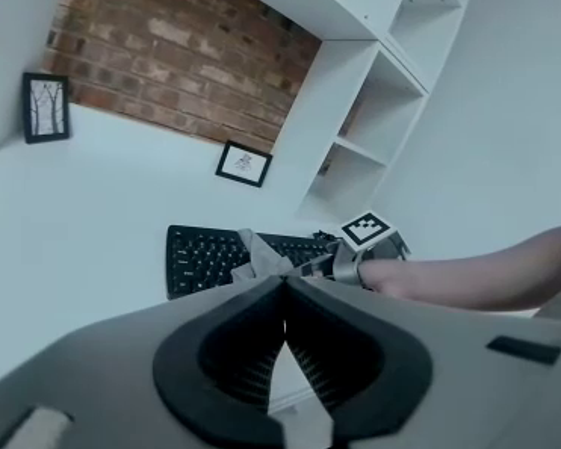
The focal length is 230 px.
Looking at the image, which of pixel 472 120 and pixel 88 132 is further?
pixel 472 120

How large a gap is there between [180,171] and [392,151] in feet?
2.099

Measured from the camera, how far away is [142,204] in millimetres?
404

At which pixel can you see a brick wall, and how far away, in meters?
(173, 40), 0.447 meters

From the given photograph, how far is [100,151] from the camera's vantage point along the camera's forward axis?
1.499ft

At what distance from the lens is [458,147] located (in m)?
0.679

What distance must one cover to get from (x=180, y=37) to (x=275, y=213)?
1.850 feet

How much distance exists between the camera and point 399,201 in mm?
876

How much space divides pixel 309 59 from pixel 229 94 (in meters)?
0.303

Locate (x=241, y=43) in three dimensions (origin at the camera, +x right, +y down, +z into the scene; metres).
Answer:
(-0.118, -0.520, 0.519)

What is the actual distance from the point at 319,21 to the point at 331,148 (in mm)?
526

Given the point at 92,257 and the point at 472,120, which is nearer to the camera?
the point at 92,257

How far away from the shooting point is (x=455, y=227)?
71.8 cm

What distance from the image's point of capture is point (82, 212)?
0.311 metres

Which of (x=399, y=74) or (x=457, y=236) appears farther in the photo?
(x=457, y=236)

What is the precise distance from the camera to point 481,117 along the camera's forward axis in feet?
1.971

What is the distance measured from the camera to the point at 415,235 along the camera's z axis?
2.737 ft

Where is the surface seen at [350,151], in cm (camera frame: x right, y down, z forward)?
(25.8, -25.9, 78.4)
